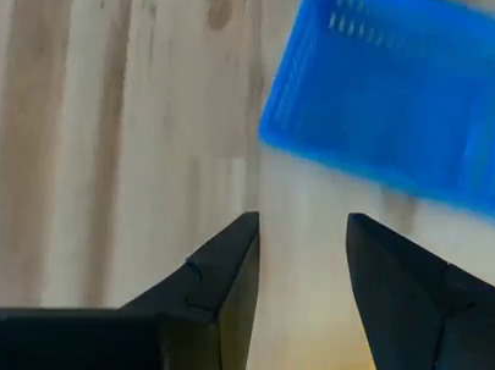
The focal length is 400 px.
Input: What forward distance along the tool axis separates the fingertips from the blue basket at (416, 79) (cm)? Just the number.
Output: 20.0
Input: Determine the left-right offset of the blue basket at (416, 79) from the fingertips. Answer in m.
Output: right: 0.094
